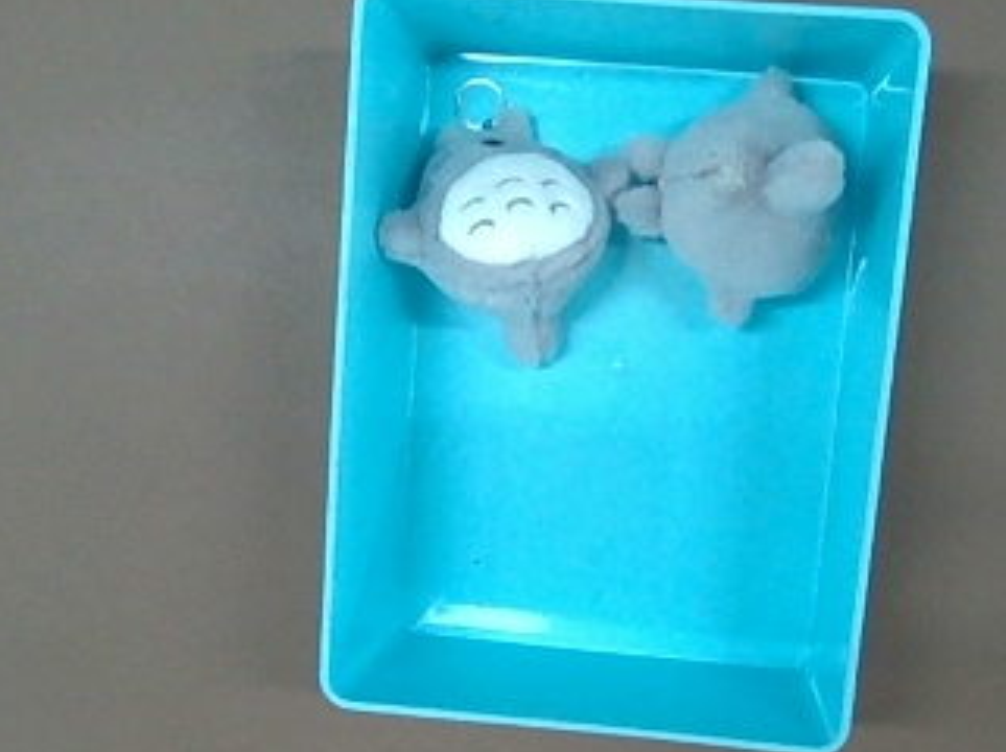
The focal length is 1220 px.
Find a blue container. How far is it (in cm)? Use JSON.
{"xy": [390, 524], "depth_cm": 62.2}
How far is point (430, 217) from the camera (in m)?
0.553
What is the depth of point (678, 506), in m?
0.636
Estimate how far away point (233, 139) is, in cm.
61.9
